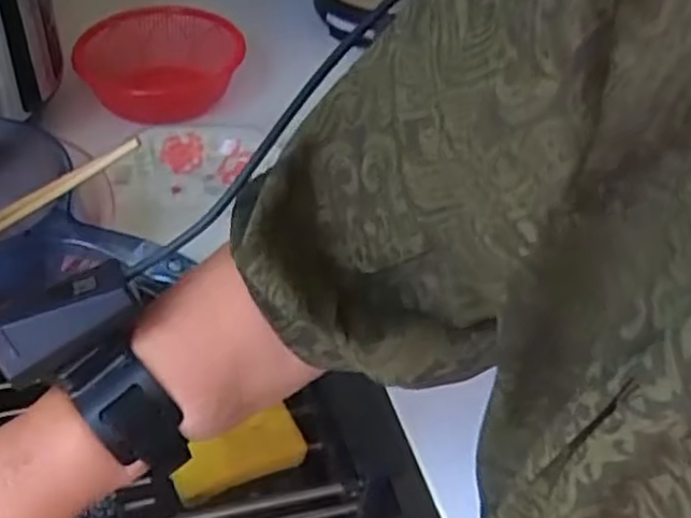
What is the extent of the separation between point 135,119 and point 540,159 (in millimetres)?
567

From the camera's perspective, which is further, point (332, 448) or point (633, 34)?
point (332, 448)

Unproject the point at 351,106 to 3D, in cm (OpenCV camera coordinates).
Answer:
(0.1, -6.2, 31.8)

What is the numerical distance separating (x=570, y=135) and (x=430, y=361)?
0.391 ft

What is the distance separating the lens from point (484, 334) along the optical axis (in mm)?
335

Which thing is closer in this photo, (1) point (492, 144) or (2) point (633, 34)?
(2) point (633, 34)

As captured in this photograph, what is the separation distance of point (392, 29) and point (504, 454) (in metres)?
0.212

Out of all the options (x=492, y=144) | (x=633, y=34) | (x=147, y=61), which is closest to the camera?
(x=633, y=34)

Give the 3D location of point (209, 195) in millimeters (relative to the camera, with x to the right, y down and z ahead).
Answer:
(-124, -58, 667)

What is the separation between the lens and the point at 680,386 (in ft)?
0.686

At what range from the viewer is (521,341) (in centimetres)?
30.1

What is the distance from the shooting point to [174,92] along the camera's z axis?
0.730 meters

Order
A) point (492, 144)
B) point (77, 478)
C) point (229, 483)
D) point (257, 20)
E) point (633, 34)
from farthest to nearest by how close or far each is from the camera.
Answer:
point (257, 20)
point (229, 483)
point (77, 478)
point (492, 144)
point (633, 34)

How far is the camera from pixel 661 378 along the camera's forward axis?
0.214 metres

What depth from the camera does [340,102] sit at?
1.045 ft

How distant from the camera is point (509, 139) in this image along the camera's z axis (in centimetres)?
25.3

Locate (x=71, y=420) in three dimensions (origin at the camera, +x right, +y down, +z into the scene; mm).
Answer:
(-122, 72, 317)

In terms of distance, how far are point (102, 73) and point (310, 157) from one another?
53.0 cm

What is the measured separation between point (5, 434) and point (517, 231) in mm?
232

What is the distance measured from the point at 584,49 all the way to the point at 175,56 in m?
0.645

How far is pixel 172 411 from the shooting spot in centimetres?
32.7

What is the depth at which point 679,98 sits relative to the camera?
0.779 ft

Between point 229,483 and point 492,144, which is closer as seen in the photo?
point 492,144
